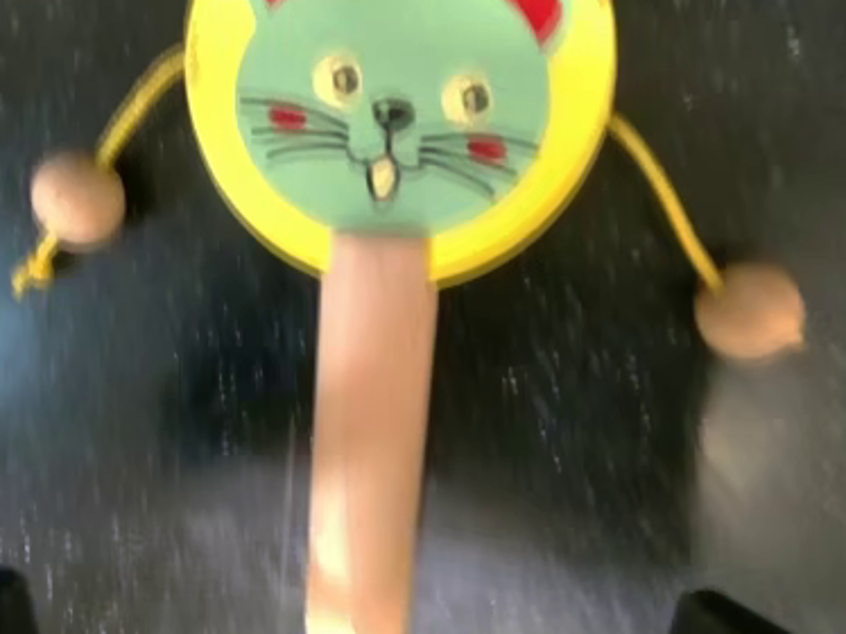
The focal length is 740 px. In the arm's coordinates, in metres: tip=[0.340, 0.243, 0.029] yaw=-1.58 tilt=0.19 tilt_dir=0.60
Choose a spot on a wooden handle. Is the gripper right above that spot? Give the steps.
Wooden handle: at (365, 447)
Spot straight below the gripper: (362, 590)
Error right in the image ≈ 0.000 m
Error up in the image ≈ 0.021 m
Image right, in the arm's axes = (cos(yaw), sin(yaw)) = (cos(-1.58), sin(-1.58)) = (-0.009, -1.000)
Image up, in the arm's axes = (-sin(yaw), cos(yaw)) = (1.000, -0.009)
Move = error right × image right + error up × image up = 0.000 × (-0.009, -1.000) + 0.021 × (1.000, -0.009) = (0.021, 0.000) m
Goal = tip + move = (0.340, 0.243) + (0.021, 0.000) = (0.361, 0.243) m
Length of the move = √(0.021² + 0.000²) = 0.021 m
Lined up (within 0.02 m)? 0.021 ≥ 0.02, so no
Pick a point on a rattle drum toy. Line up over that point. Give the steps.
Rattle drum toy: at (399, 107)
Spot straight below the gripper: (362, 590)
Error right in the image ≈ 0.002 m
Error up in the image ≈ 0.061 m
Image right, in the arm's axes = (cos(yaw), sin(yaw)) = (cos(-1.58), sin(-1.58)) = (-0.009, -1.000)
Image up, in the arm's axes = (-sin(yaw), cos(yaw)) = (1.000, -0.009)
Move = error right × image right + error up × image up = 0.002 × (-0.009, -1.000) + 0.061 × (1.000, -0.009) = (0.061, -0.003) m
Goal = tip + move = (0.340, 0.243) + (0.061, -0.003) = (0.401, 0.240) m
Length of the move = √(0.061² + (-0.003)²) = 0.061 m
Lined up before the move (within 0.02 m)? 0.061 ≥ 0.02, so no
